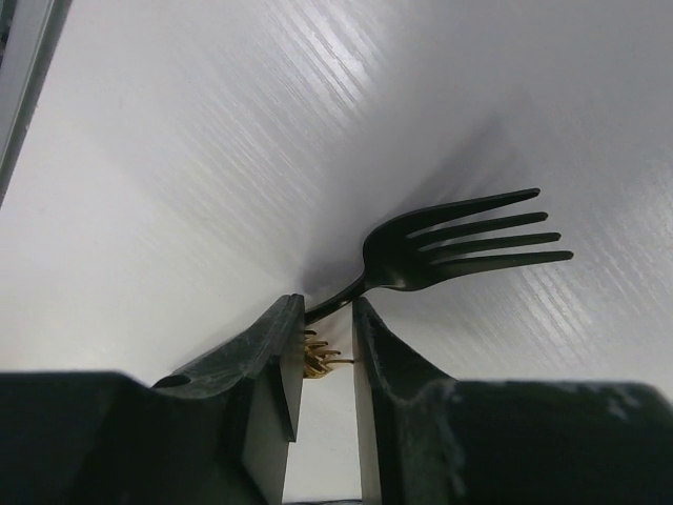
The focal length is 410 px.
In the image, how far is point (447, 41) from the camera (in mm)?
90

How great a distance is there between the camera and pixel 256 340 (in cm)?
9.7

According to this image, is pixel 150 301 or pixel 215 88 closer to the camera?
pixel 215 88

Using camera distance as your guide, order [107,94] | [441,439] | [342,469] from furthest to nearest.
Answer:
1. [342,469]
2. [107,94]
3. [441,439]

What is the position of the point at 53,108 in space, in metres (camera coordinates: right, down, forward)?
(-0.097, -0.050, 0.137)

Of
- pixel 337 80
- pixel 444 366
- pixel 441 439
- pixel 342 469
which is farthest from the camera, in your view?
pixel 342 469

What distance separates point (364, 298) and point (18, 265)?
0.190 meters

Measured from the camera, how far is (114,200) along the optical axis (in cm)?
15.6

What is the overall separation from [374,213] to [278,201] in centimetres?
3.2

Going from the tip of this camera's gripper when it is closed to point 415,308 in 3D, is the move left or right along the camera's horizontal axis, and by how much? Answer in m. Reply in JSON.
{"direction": "right", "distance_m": 0.031}

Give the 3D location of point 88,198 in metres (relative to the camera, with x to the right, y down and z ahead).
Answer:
(-0.099, -0.023, 0.160)

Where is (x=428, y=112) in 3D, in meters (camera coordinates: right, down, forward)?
(0.021, -0.035, 0.101)

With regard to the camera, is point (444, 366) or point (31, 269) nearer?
point (444, 366)

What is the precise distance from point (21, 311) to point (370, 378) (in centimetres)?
25.9

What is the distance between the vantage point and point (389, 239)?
0.124m

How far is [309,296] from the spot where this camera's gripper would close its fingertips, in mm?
10

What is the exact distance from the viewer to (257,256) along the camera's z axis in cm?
15.1

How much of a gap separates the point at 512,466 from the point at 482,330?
0.384 ft

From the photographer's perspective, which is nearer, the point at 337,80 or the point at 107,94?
the point at 337,80

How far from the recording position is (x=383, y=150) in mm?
111

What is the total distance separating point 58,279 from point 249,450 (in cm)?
19.9

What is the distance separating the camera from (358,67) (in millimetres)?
99

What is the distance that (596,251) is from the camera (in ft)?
0.361

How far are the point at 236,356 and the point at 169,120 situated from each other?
8.0cm

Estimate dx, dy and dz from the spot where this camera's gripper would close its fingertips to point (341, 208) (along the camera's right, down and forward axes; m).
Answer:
(0.005, -0.031, -0.023)

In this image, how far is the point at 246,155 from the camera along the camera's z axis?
0.125m

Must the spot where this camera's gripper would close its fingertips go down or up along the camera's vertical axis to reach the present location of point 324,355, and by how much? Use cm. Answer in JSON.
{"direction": "down", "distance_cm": 2.5}
